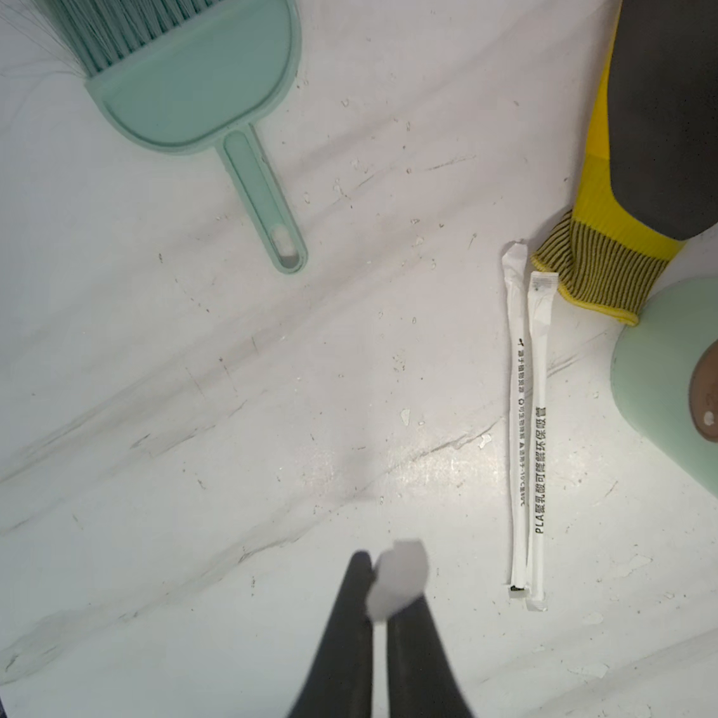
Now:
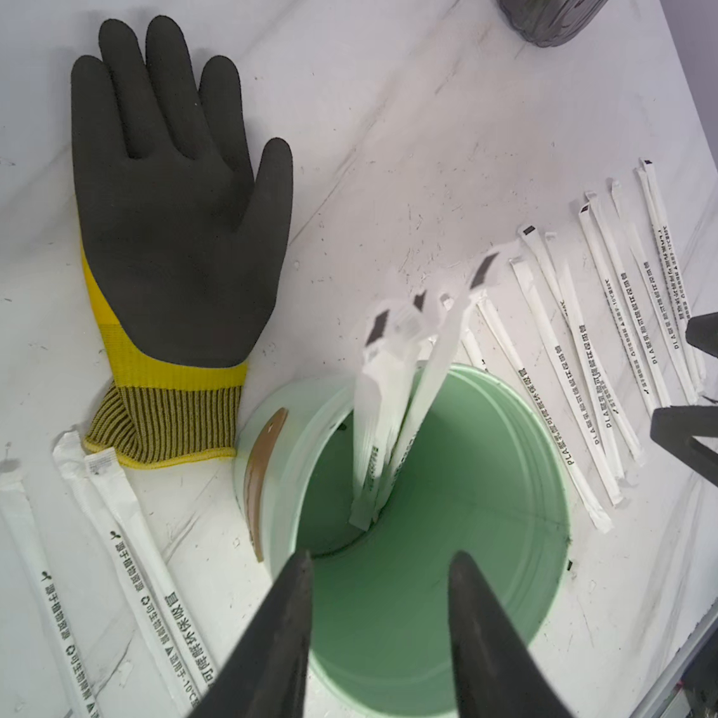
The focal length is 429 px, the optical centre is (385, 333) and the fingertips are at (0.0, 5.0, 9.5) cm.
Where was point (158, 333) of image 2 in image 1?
[636, 182]
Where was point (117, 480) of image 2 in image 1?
[544, 301]
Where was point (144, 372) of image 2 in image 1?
[602, 214]
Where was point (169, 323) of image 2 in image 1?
[650, 175]
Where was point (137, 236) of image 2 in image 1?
[657, 69]
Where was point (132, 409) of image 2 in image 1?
[577, 245]
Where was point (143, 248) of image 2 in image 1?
[656, 84]
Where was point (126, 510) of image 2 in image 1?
[539, 328]
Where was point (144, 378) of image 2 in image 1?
[599, 220]
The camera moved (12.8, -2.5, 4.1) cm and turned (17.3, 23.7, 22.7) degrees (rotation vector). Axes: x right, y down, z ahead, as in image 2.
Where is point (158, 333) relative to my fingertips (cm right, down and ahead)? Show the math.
Match in image 1: (636, 182)
Lens distortion: small
With the camera's turn undone = (636, 182) rotated by (-17.3, -23.7, -22.7) degrees = (390, 287)
Parallax in x = 390 - 158 = 232 px
Pixels from centre = 390 - 385 = 5 px
Depth = (focal length * move right - pixels from centre * move ahead) / parallax = (429 * 12.8 - 5 * 4.1) / 232 = (5491.2 - 20.5) / 232 = 5470.7 / 232 = 23.6 cm
Right of the camera = (x - centre x) * depth / focal length = (158 - 385) * 23.6 / 429 = -12.5 cm
Down from the camera = (y - centre y) * depth / focal length = (333 - 333) * 23.6 / 429 = 0.0 cm
From the fingertips = (right, down, depth) - fingertips = (-12.5, 0.0, 23.6) - (0.0, 5.0, 9.5) = (-12.5, -5.0, 14.1) cm
Would closing now pinch that exact spot? no
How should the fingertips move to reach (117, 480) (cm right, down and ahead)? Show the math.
Match in image 1: (544, 301)
Lens distortion: small
With the camera's turn undone = (544, 301) rotated by (-17.3, -23.7, -22.7) degrees = (366, 406)
Parallax in x = 366 - 117 = 249 px
Pixels from centre = 366 - 385 = -19 px
Depth = (focal length * move right - pixels from centre * move ahead) / parallax = (429 * 12.8 - (-19) * 4.1) / 249 = (5491.2 - (-77.9)) / 249 = 5569.1 / 249 = 22.4 cm
Right of the camera ≈ -14.1 cm
Down from the camera ≈ 7.2 cm
From the fingertips = (right, down, depth) - fingertips = (-14.1, 7.2, 22.4) - (0.0, 5.0, 9.5) = (-14.1, 2.2, 12.9) cm
Would closing now pinch that exact spot? no
